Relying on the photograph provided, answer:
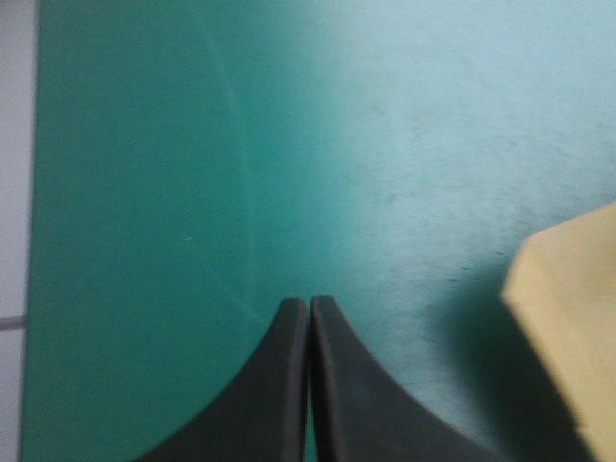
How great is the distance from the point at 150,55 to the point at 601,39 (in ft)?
1.328

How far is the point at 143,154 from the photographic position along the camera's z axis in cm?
43.0

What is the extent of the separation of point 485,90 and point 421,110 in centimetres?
5.7

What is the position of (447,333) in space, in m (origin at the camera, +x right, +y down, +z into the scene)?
(0.109, 0.097, 0.366)

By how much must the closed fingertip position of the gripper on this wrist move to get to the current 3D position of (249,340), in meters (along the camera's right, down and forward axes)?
(-0.045, 0.075, 0.261)

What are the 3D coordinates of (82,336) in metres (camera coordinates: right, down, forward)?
(-0.182, 0.106, 0.396)

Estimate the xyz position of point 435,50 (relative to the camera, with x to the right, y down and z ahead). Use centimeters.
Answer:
(11.8, -14.1, 42.9)

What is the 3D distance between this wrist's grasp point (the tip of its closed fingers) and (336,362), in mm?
36

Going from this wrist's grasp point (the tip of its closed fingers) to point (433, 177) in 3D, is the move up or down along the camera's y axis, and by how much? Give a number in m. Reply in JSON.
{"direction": "up", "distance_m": 0.057}

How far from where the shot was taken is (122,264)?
0.407m

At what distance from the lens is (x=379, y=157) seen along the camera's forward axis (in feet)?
1.338

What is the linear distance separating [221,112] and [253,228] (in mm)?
113

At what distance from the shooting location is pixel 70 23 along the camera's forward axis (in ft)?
1.545

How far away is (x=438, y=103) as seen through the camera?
41.5cm

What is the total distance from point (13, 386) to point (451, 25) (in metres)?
0.489

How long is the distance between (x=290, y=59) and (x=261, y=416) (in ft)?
1.335

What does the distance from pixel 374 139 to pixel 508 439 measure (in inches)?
9.86

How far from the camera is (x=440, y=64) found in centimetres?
42.5

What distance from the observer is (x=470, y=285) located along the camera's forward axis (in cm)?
37.4

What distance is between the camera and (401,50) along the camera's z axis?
0.432m

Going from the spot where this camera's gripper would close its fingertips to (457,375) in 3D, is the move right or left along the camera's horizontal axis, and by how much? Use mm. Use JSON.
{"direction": "right", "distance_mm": 113}

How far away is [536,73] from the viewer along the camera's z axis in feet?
1.359
